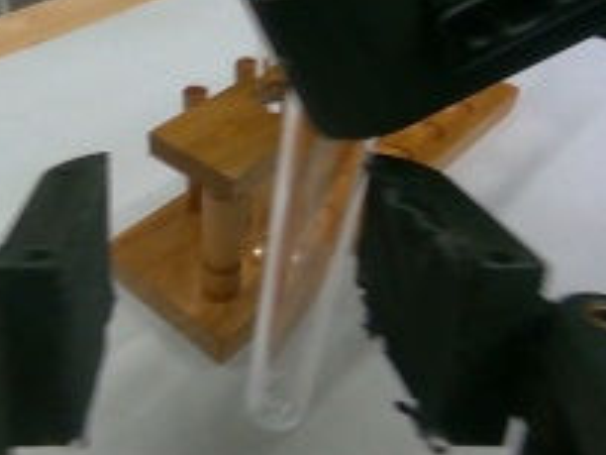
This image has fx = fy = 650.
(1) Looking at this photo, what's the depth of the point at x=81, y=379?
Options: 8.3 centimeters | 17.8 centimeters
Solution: 8.3 centimeters
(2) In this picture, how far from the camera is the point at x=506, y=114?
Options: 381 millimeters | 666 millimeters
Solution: 381 millimeters
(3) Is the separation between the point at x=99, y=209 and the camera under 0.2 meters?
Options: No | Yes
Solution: Yes
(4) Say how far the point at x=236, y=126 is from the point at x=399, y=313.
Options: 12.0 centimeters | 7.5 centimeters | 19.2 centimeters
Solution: 12.0 centimeters
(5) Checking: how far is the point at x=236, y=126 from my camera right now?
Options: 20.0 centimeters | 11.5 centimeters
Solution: 20.0 centimeters
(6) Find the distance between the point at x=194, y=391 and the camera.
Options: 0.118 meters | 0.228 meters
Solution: 0.228 meters
